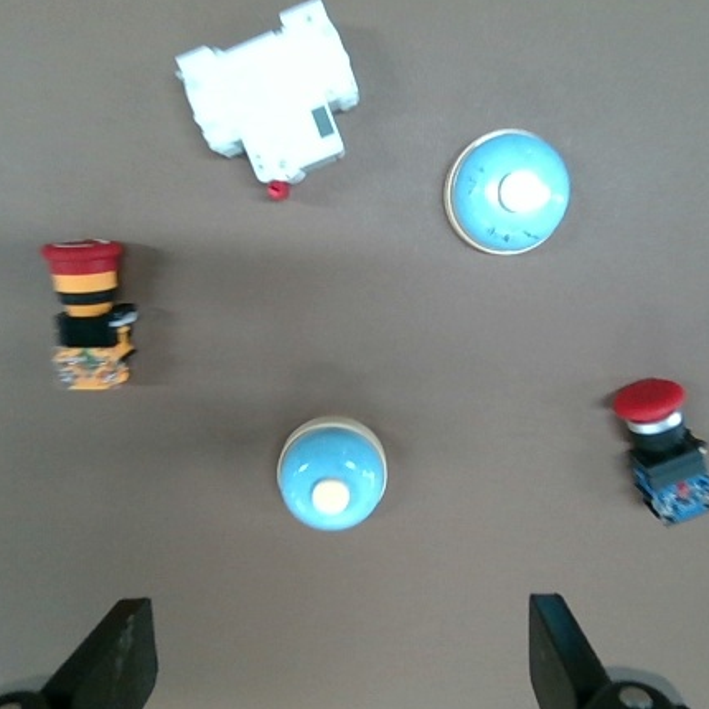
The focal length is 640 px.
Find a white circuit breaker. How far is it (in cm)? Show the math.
Position in the image: (267, 93)
Edges: (203, 133), (350, 71)
Apparent size = √((350 − 203)² + (133 − 71)²) = 160 px
True size ≈ 7.6 cm
Depth = focal length × true size ÷ apparent size = 640 × 7.6 ÷ 160 = 30.4 cm
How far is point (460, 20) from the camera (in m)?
0.324
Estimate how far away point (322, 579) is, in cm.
40.0
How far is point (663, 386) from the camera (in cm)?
35.5
